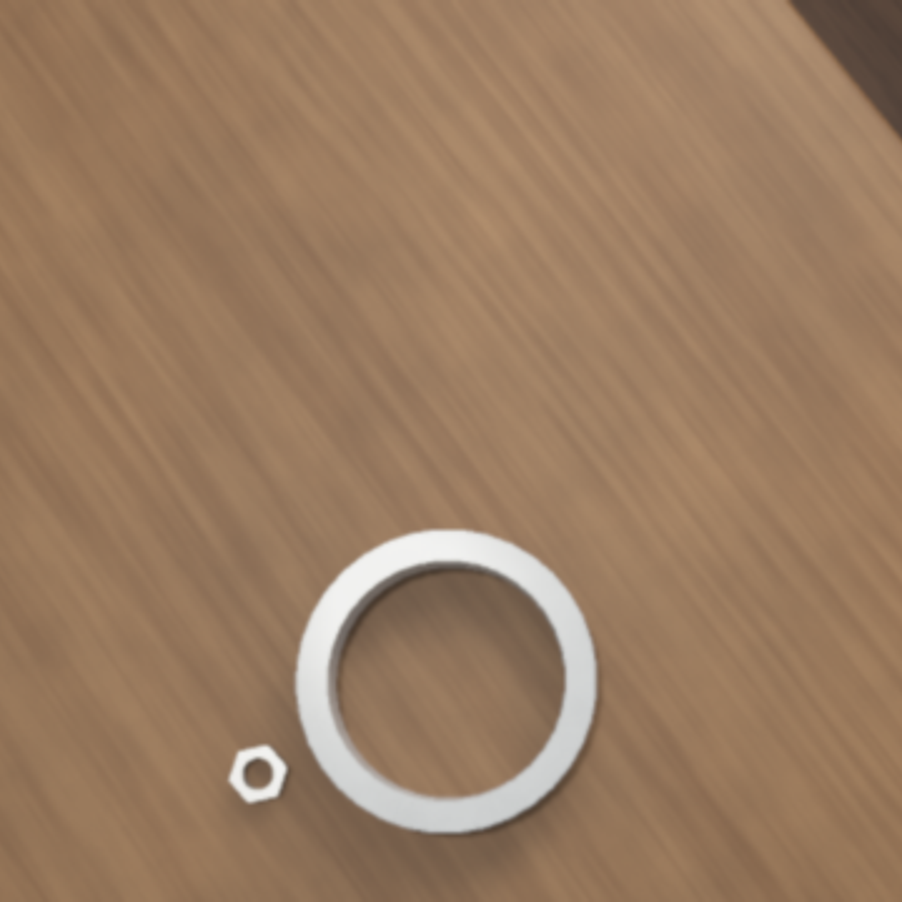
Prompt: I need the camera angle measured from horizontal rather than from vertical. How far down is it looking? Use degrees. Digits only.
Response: 80

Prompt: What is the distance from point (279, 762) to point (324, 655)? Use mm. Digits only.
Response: 40

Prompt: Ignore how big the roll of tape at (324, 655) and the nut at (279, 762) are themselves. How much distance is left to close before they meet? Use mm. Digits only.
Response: 12

